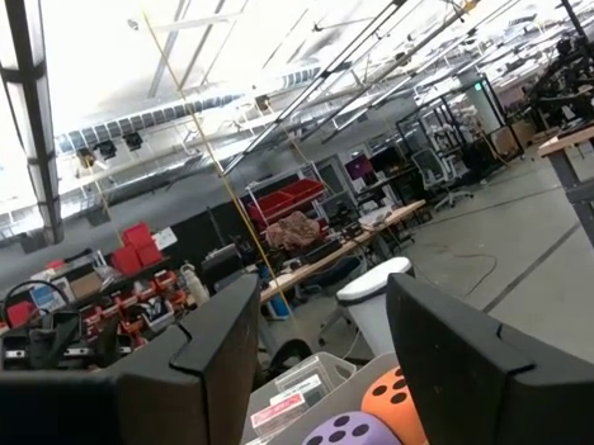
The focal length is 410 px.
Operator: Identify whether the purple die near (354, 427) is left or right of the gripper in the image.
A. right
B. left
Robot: A
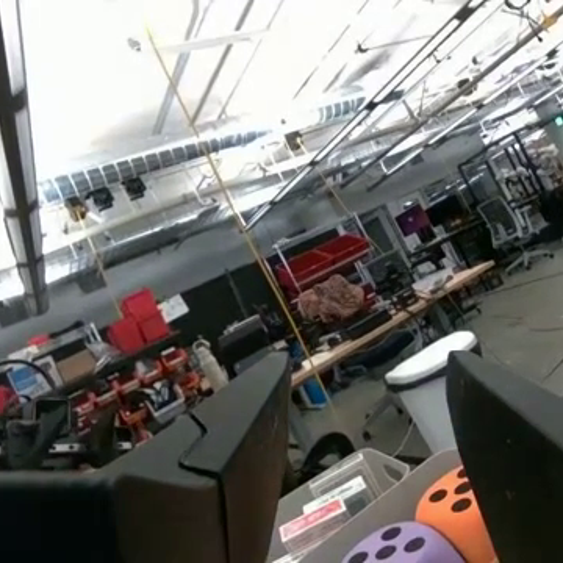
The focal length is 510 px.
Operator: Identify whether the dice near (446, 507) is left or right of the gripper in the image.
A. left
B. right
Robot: B
